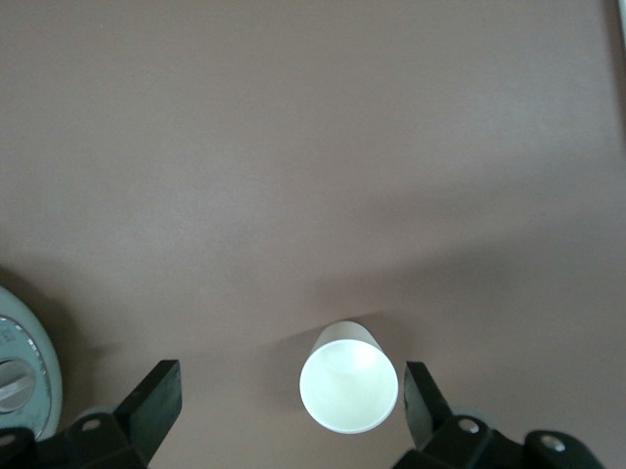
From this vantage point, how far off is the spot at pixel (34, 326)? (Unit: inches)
13.9
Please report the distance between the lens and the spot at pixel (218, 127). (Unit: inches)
14.4
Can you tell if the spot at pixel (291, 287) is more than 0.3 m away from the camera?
yep
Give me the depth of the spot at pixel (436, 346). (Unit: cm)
37.7
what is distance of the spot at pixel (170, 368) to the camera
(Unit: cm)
14.1
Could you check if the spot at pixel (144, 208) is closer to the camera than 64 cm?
yep
